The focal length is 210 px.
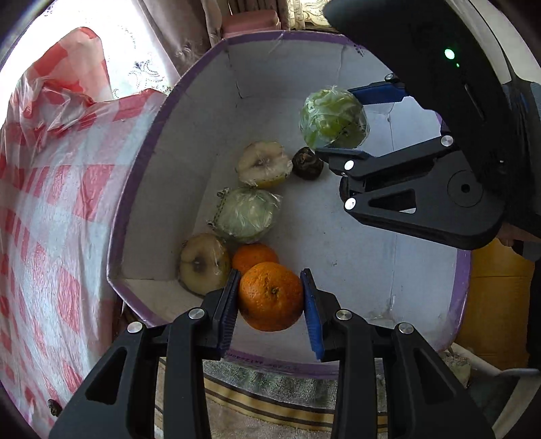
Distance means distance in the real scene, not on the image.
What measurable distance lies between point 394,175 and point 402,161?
0.012 meters

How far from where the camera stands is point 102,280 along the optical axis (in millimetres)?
120

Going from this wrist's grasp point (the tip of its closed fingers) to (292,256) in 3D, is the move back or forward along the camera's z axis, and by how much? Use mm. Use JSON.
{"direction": "forward", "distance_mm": 87}

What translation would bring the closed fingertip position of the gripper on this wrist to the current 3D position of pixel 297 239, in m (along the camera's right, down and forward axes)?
(0.028, -0.018, 0.091)

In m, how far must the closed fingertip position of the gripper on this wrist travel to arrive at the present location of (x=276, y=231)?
0.099

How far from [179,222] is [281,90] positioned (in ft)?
0.773

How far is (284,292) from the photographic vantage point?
0.310 feet

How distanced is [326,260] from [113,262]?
0.646 feet

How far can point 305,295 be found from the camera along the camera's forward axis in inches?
3.93

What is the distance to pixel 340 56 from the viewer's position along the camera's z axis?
19.2 centimetres

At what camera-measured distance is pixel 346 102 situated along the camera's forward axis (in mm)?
132

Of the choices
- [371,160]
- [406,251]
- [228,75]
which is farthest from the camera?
[228,75]

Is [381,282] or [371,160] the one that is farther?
[381,282]

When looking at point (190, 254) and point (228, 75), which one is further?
point (228, 75)

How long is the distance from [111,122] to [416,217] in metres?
0.289

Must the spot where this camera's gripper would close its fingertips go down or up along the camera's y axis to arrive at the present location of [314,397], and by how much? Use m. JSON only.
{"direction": "down", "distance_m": 0.070}

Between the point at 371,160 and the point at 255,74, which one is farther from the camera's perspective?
the point at 255,74

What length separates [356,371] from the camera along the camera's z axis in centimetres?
4.8

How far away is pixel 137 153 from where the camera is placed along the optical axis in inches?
5.40

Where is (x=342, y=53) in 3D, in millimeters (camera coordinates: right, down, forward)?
(89, -217, 186)

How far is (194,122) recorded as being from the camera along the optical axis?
20.0 centimetres

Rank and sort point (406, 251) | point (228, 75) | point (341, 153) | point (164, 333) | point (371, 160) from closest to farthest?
1. point (164, 333)
2. point (371, 160)
3. point (341, 153)
4. point (406, 251)
5. point (228, 75)

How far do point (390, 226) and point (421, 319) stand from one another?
106 millimetres

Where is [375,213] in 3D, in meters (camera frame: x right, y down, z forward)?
(0.050, -0.005, 0.093)

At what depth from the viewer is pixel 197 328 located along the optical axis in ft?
0.227

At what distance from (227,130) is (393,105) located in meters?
0.248

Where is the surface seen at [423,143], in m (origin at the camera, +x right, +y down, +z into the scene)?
(0.075, -0.040, 0.077)
